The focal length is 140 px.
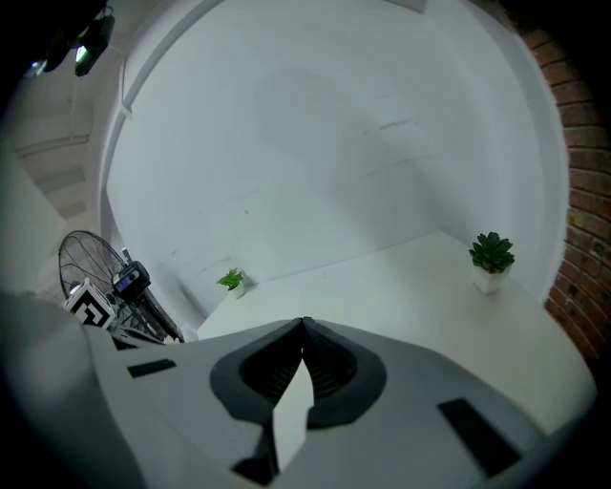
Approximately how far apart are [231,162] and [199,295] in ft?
2.349

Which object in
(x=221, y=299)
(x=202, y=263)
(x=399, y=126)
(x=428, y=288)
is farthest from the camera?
(x=221, y=299)

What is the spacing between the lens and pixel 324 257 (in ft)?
1.385

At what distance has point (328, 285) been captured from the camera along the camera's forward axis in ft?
1.124

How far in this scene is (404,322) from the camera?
0.172m

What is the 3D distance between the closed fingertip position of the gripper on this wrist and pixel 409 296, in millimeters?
210

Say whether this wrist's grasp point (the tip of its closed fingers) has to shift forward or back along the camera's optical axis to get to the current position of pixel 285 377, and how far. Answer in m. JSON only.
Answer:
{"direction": "back", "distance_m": 0.023}

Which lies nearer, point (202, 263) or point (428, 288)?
point (428, 288)

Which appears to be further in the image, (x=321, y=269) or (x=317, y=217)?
(x=321, y=269)

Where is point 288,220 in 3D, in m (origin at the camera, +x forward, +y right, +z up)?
(0.404, -0.046, 0.073)

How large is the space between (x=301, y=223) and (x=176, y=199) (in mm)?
539

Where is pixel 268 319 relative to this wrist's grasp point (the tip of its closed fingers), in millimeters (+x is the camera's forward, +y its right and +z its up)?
(209, -79, -121)

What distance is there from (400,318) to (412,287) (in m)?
0.069

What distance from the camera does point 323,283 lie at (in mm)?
359

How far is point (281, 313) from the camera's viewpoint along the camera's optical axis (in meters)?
0.317

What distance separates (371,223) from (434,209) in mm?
181

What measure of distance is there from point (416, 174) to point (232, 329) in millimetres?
613

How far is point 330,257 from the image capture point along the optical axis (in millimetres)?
417

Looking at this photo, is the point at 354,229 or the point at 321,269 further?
the point at 321,269

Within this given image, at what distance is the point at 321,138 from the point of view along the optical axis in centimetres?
30.3

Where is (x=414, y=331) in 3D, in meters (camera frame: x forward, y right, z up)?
(0.151, 0.149, -0.117)

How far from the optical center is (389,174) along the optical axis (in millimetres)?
300

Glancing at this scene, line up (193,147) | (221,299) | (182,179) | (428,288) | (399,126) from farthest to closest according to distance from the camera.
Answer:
(221,299), (182,179), (193,147), (399,126), (428,288)

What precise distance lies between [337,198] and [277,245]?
22.7cm

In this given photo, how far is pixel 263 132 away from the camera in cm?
31.9

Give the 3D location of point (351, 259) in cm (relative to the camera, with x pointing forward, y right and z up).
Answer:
(40.0, 13.3, -3.8)

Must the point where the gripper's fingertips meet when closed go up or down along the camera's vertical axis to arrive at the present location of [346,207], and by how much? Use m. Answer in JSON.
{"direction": "up", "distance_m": 0.151}
